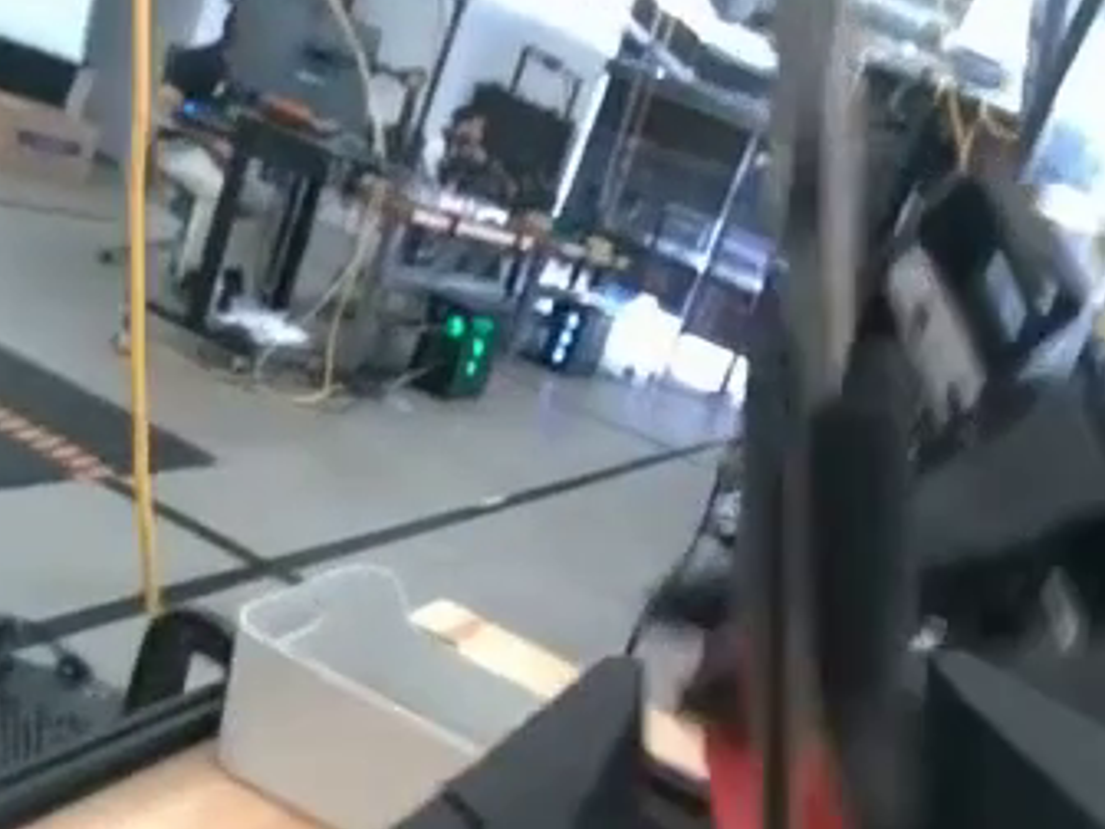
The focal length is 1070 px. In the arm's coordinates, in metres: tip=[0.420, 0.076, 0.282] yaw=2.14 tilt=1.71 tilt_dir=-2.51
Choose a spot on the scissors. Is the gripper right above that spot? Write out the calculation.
Scissors: at (804, 547)
Where the gripper would land: (790, 708)
Offset right in the picture ≈ -0.007 m
Offset up in the picture ≈ -0.010 m (as if seen from straight overhead; perspective puts the point's pixel above the landing spot)
Picture right, in the arm's axes = (cos(yaw), sin(yaw)) = (cos(2.14), sin(2.14)) = (-0.539, 0.842)
Picture up, in the arm's axes = (-sin(yaw), cos(yaw)) = (-0.842, -0.539)
Move = offset right × picture right + offset up × picture up = -0.007 × (-0.539, 0.842) + (-0.010) × (-0.842, -0.539) = (0.012, -0.001) m
New position = tip + move = (0.420, 0.076) + (0.012, -0.001) = (0.432, 0.075) m
Length of the move = √(0.012² + (-0.001)²) = 0.012 m
Lined up (within 0.02 m)? 0.012 < 0.02, so yes
